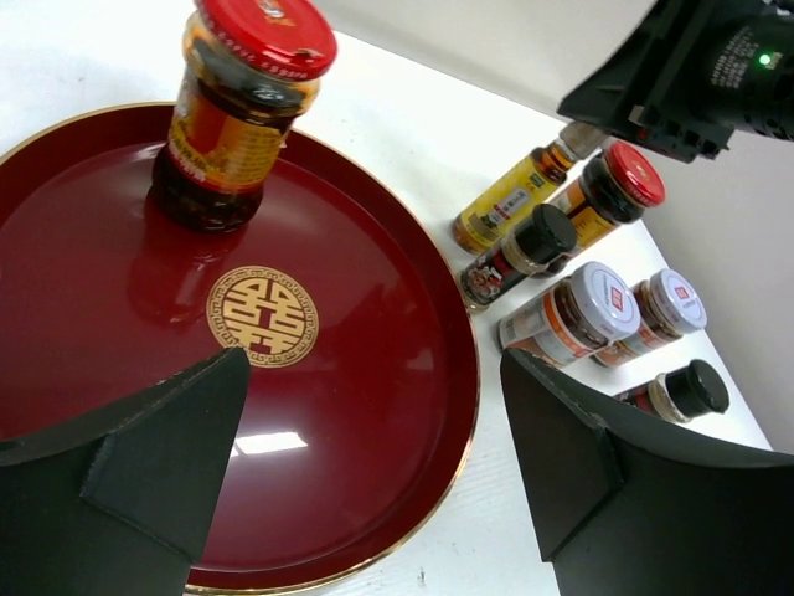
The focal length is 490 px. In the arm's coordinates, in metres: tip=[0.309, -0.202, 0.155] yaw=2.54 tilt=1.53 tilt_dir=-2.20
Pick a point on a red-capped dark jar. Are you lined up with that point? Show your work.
Red-capped dark jar: at (257, 55)
Going straight down, the gripper lands at: (234, 476)
Error right in the image ~ -0.058 m (as if seen from straight overhead; perspective puts the point's pixel right of the landing spot)
Error up in the image ~ 0.130 m
Image right, in the arm's axes = (cos(yaw), sin(yaw)) = (cos(2.54), sin(2.54)) = (-0.824, 0.566)
Image up, in the arm's axes = (-sin(yaw), cos(yaw)) = (-0.566, -0.824)
Move = error right * image right + error up * image up = -0.058 * (-0.824, 0.566) + 0.130 * (-0.566, -0.824) = (-0.026, -0.140) m
Goal = tip + move = (0.309, -0.202) + (-0.026, -0.140) = (0.283, -0.342) m
Length of the move = sqrt((-0.026)**2 + (-0.140)**2) = 0.142 m
Lined up (within 0.02 m)? 0.142 >= 0.02, so no
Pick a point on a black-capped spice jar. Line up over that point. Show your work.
Black-capped spice jar: at (544, 235)
Going straight down, the gripper lands at: (234, 476)
Error right in the image ~ 0.154 m
Error up in the image ~ 0.161 m
Image right, in the arm's axes = (cos(yaw), sin(yaw)) = (cos(2.54), sin(2.54)) = (-0.824, 0.566)
Image up, in the arm's axes = (-sin(yaw), cos(yaw)) = (-0.566, -0.824)
Move = error right * image right + error up * image up = 0.154 * (-0.824, 0.566) + 0.161 * (-0.566, -0.824) = (-0.218, -0.046) m
Goal = tip + move = (0.309, -0.202) + (-0.218, -0.046) = (0.091, -0.248) m
Length of the move = sqrt((-0.218)**2 + (-0.046)**2) = 0.223 m
Lined up to begin with (within 0.02 m)? 0.223 >= 0.02, so no
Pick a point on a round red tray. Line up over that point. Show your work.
Round red tray: at (335, 291)
Going straight down, the gripper lands at: (234, 476)
Error right in the image ~ 0.045 m
Error up in the image ~ 0.133 m
Image right, in the arm's axes = (cos(yaw), sin(yaw)) = (cos(2.54), sin(2.54)) = (-0.824, 0.566)
Image up, in the arm's axes = (-sin(yaw), cos(yaw)) = (-0.566, -0.824)
Move = error right * image right + error up * image up = 0.045 * (-0.824, 0.566) + 0.133 * (-0.566, -0.824) = (-0.112, -0.084) m
Goal = tip + move = (0.309, -0.202) + (-0.112, -0.084) = (0.197, -0.286) m
Length of the move = sqrt((-0.112)**2 + (-0.084)**2) = 0.140 m
Lined up to begin with (within 0.02 m)? 0.140 >= 0.02, so no
